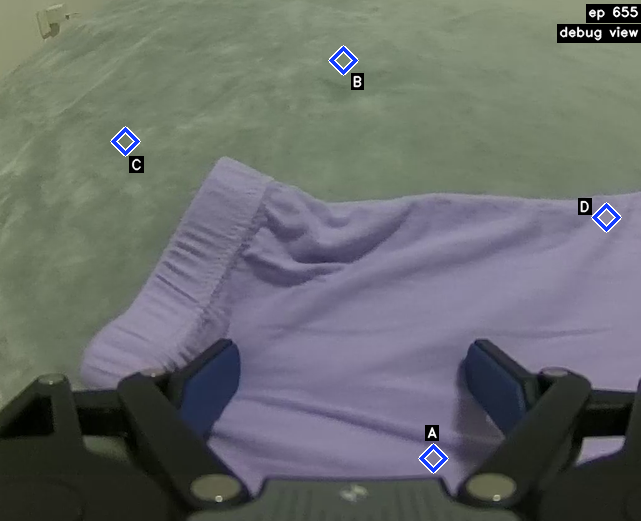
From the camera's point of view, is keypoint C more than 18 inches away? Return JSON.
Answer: {"value": false}
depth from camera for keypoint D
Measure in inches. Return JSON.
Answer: {"value_in": 7.9}
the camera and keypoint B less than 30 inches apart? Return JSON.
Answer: {"value": true}
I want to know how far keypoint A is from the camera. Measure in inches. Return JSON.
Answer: {"value_in": 5.1}
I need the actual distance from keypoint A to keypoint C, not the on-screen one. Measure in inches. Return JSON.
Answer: {"value_in": 8.9}
